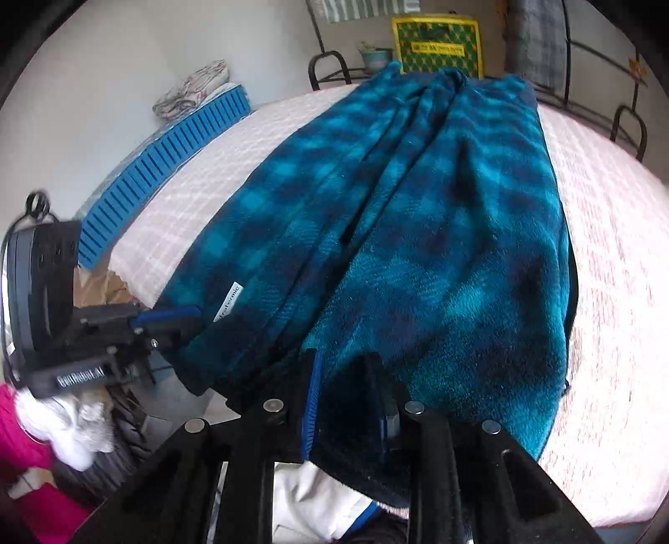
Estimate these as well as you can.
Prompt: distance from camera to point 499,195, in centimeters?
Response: About 14cm.

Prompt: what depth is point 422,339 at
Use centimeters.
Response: About 12cm.

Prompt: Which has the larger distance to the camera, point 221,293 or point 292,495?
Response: Point 292,495.

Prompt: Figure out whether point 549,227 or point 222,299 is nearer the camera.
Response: Point 549,227.

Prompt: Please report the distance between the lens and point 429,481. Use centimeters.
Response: About 5cm.

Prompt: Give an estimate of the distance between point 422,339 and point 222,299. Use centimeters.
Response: About 14cm.

